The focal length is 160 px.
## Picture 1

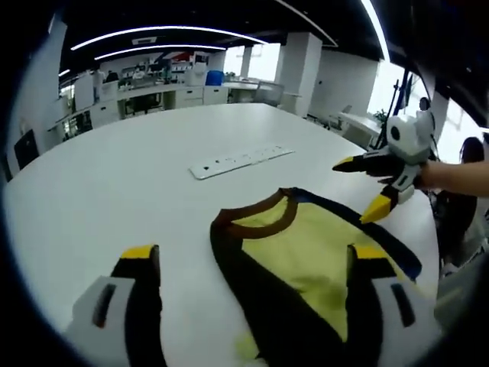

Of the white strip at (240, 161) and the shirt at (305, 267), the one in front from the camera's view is the shirt.
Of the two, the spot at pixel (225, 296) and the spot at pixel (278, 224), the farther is the spot at pixel (278, 224).
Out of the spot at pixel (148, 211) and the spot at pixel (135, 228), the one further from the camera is the spot at pixel (148, 211).
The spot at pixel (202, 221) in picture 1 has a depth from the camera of 0.225 m.
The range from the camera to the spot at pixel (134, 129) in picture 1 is 0.466 m.
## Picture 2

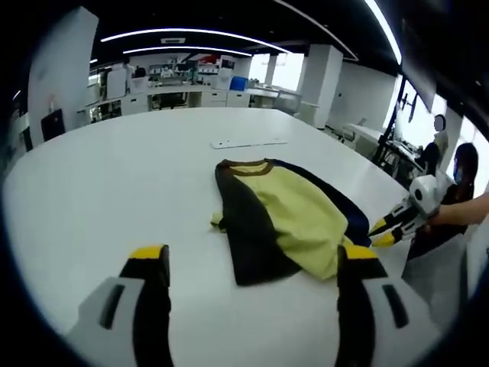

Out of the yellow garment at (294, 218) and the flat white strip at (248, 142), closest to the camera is the yellow garment.
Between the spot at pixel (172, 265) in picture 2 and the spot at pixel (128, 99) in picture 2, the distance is 2.275 m.
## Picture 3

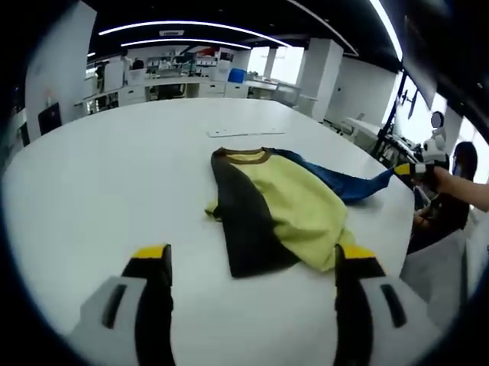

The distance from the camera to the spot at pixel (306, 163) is 0.384 m.
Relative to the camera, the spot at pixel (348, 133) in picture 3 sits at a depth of 2.741 m.
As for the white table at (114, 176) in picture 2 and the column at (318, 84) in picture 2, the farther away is the column.
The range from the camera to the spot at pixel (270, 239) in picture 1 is 0.211 m.
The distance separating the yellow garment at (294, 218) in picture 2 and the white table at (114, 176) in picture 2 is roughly 0.416 m.
